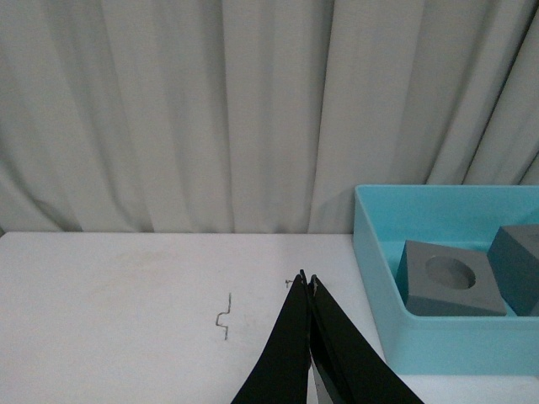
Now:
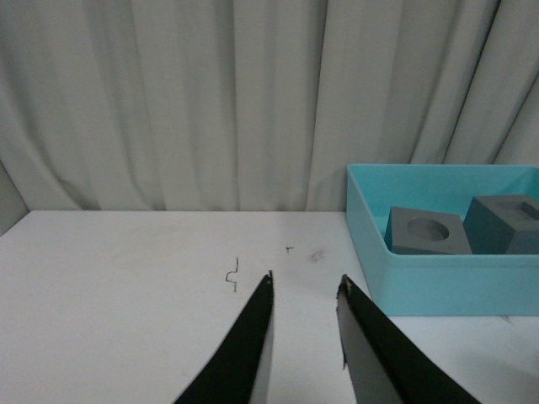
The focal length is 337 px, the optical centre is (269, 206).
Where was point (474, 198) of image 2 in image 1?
[501, 228]
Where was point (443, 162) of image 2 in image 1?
[464, 181]
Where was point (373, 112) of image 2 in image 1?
[386, 128]
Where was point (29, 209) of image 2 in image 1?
[5, 230]
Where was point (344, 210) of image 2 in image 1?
[350, 233]
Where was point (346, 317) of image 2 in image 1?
on the gripper
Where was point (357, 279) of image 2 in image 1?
[365, 325]
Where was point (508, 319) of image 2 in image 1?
out of view
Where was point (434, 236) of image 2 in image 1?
[457, 281]
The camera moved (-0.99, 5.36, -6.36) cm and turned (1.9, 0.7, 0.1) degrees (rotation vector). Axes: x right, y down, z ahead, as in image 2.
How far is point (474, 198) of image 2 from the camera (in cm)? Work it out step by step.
Same point in image 1: (501, 228)
Lens distortion: small
With the camera's turn undone = (501, 228) rotated by (-1.9, -0.7, -0.1) degrees = (496, 239)
Shift in y = 239 - 198 = 41 px
Pixels from centre = 239 - 206 = 33 px
Depth = (focal length * move down - pixels from centre * move ahead) / shift = (337 * 5.36 - 33 * (-6.36)) / 41 = (1806.32 - (-209.88)) / 41 = 2016.2 / 41 = 49.2 cm
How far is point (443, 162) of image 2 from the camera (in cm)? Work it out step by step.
Same point in image 1: (464, 181)
Lens distortion: small
With the camera's turn undone = (464, 181) rotated by (-1.9, -0.7, -0.1) degrees = (458, 192)
Shift in y = 192 - 162 = 30 px
Pixels from centre = 192 - 206 = -14 px
Depth = (focal length * move down - pixels from centre * move ahead) / shift = (337 * 5.36 - (-14) * (-6.36)) / 30 = (1806.32 - 89.04) / 30 = 1717.28 / 30 = 57.2 cm
